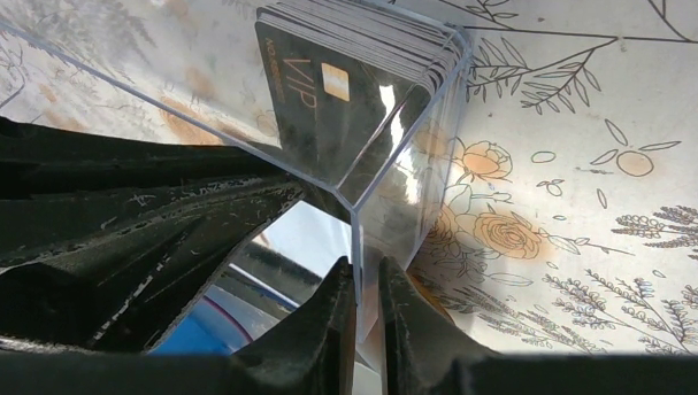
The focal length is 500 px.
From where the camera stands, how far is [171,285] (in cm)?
16.2

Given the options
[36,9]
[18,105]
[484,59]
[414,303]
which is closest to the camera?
[414,303]

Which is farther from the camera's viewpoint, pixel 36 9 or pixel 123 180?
pixel 36 9

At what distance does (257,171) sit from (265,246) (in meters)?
0.199

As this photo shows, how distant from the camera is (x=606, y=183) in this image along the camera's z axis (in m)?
0.142

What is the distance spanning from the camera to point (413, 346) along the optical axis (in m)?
0.079

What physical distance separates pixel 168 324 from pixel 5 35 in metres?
0.288

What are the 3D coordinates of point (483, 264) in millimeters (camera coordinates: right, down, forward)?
(59, 29, 214)

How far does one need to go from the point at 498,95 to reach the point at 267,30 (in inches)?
2.70

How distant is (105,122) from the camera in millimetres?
358

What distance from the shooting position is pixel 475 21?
0.127 metres

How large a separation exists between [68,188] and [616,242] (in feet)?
0.544

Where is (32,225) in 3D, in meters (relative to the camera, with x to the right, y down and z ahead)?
(-0.074, 0.007, 0.118)

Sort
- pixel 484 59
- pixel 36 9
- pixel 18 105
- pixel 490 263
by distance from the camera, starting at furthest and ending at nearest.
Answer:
1. pixel 18 105
2. pixel 36 9
3. pixel 490 263
4. pixel 484 59

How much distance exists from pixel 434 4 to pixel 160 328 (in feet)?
0.428

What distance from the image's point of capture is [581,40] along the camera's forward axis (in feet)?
0.377

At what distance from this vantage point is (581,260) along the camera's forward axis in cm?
17.4

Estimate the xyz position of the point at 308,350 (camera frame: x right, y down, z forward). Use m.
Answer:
(-0.006, 0.024, 0.078)

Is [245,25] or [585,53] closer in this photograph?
[585,53]

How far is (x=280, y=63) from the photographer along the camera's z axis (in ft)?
0.491

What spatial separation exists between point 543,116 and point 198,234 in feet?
0.351

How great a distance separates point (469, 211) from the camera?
0.192m
